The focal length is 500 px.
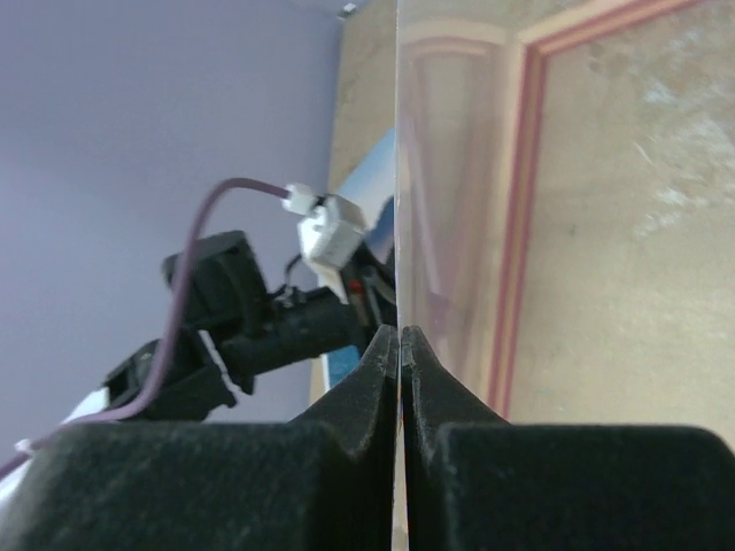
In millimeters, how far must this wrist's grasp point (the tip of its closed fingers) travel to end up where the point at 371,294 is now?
243

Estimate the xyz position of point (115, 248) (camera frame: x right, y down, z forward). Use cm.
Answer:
(-34.2, -3.7, 70.5)

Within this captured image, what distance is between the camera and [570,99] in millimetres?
383

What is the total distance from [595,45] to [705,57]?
0.09 meters

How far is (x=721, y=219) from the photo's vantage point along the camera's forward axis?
278mm

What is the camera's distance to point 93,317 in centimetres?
69.8

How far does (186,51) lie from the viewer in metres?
0.73

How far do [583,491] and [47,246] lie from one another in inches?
30.21

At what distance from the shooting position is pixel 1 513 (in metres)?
0.35

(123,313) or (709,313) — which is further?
(123,313)

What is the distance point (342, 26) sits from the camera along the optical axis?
785mm

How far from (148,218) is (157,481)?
75.4 cm

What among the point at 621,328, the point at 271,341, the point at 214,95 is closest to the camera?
the point at 621,328

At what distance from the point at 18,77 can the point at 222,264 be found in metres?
0.48

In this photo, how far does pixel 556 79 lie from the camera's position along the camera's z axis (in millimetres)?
397

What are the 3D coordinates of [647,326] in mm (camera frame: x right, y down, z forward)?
(184, 34, 314)

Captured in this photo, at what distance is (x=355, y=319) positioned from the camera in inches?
15.54

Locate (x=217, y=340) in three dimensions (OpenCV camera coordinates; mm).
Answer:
(-116, 51, 398)

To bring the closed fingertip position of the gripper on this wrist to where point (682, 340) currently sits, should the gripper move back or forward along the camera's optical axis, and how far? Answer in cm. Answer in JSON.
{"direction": "forward", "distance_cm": 14.4}

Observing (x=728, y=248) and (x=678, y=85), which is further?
(x=678, y=85)

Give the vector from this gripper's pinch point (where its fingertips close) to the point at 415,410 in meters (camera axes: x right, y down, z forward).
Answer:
(-0.002, 0.005, -0.066)

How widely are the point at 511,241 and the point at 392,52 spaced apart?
0.35m

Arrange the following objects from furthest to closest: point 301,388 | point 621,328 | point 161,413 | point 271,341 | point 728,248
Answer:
point 301,388, point 271,341, point 161,413, point 621,328, point 728,248

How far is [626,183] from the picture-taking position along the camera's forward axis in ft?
1.10

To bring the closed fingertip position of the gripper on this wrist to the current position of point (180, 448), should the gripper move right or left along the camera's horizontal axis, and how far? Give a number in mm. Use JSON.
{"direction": "left", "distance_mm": 22}

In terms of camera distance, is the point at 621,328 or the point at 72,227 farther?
the point at 72,227

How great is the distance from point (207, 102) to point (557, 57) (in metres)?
0.53
